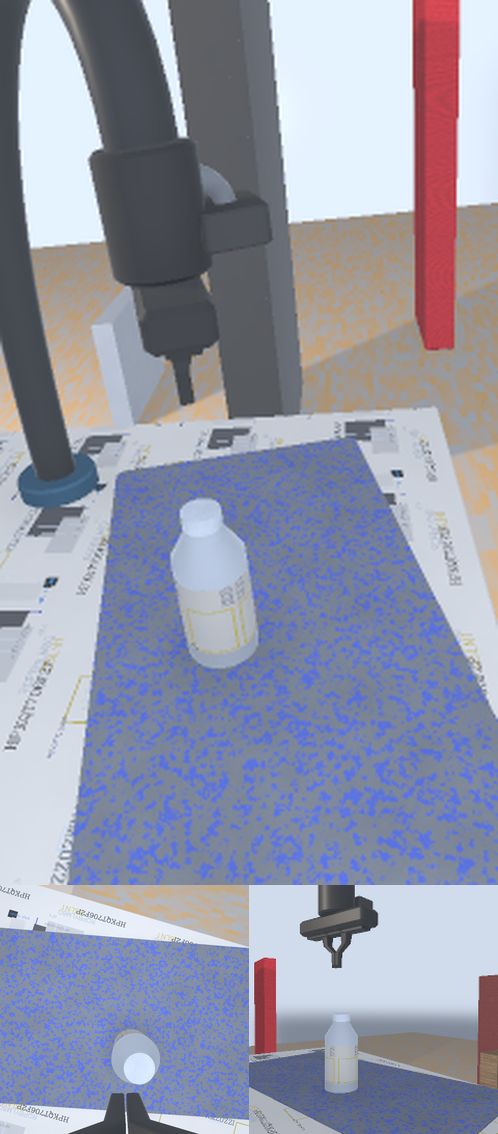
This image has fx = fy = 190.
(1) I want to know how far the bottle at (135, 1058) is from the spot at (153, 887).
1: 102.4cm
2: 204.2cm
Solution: 1
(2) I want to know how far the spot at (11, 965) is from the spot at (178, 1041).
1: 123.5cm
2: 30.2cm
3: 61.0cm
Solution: 2
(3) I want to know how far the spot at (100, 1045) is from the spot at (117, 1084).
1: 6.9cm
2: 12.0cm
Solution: 1
